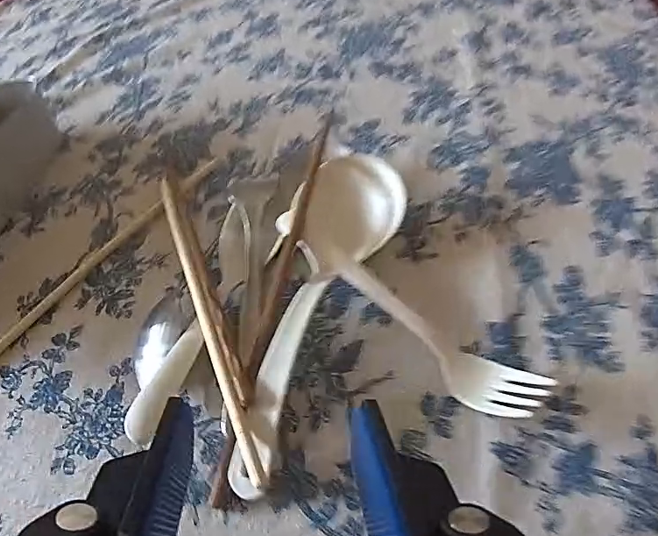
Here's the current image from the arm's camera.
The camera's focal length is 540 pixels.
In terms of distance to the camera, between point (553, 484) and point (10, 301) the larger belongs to point (10, 301).
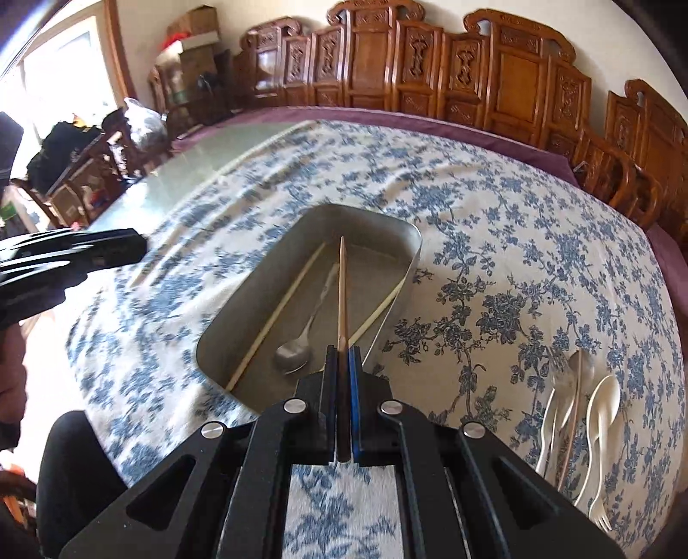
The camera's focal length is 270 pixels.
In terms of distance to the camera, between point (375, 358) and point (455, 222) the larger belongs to point (455, 222).
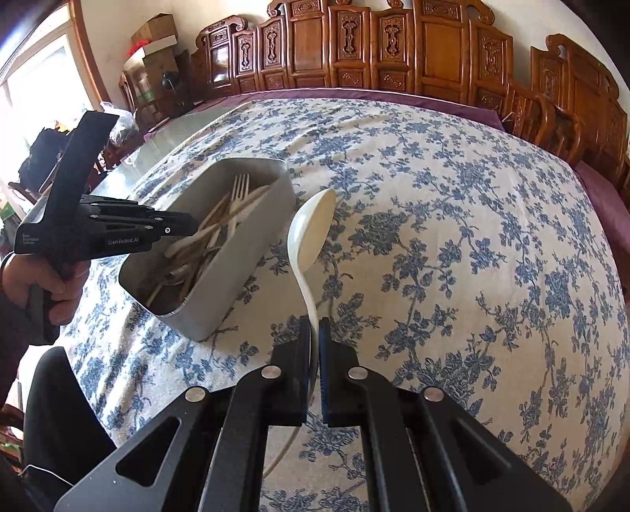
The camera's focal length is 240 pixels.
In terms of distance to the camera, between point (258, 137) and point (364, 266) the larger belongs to point (258, 137).
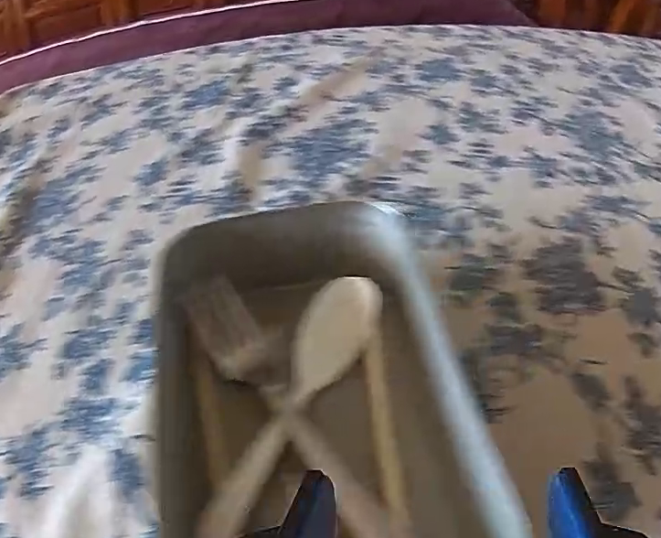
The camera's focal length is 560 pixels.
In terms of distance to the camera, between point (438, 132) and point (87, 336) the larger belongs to point (438, 132).
